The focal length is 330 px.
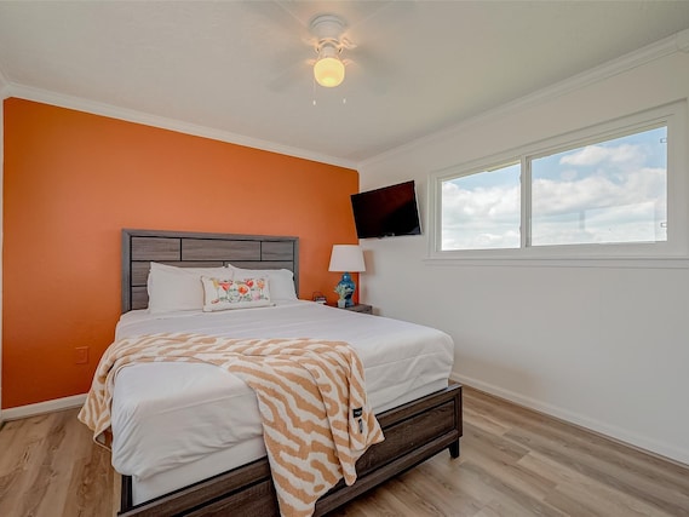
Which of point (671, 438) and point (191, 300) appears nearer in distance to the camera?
point (671, 438)

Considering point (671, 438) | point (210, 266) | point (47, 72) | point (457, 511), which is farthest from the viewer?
point (210, 266)

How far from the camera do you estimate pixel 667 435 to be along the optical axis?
1.94 m

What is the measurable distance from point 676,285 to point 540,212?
38.1 inches

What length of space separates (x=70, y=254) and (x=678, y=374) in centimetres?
425

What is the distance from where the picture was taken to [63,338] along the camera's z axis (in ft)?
8.54

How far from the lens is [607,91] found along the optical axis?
220 centimetres

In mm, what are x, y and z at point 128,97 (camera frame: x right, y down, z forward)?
(-1699, -1271, 2620)

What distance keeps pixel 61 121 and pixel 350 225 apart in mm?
2970

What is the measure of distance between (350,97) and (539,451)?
2771mm

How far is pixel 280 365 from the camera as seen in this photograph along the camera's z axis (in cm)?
139

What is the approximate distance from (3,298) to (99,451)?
1.37 m

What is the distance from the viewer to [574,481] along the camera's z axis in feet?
5.71

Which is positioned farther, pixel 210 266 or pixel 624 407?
pixel 210 266

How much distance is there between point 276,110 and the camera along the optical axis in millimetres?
2838

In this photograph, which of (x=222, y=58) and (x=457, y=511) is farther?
(x=222, y=58)

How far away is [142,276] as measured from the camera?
113 inches

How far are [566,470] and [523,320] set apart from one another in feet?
3.58

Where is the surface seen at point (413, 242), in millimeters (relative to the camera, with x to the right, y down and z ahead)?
(767, -174, 3647)

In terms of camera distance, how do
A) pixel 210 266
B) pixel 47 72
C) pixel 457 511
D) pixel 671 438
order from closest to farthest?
pixel 457 511 → pixel 671 438 → pixel 47 72 → pixel 210 266

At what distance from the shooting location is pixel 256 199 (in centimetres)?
356

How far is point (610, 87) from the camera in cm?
218

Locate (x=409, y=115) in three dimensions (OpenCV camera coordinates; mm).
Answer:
(585, -1274, 2936)
